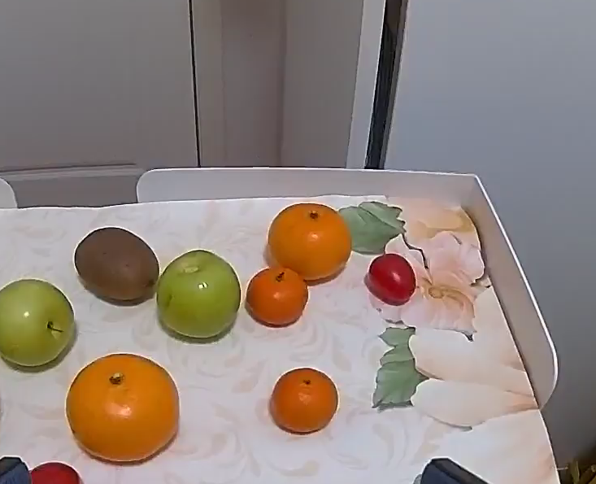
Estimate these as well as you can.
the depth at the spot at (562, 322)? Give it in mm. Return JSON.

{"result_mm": 742}

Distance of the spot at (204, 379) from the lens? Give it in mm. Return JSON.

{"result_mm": 360}

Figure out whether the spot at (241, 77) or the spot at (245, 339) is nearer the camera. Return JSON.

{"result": "spot at (245, 339)"}

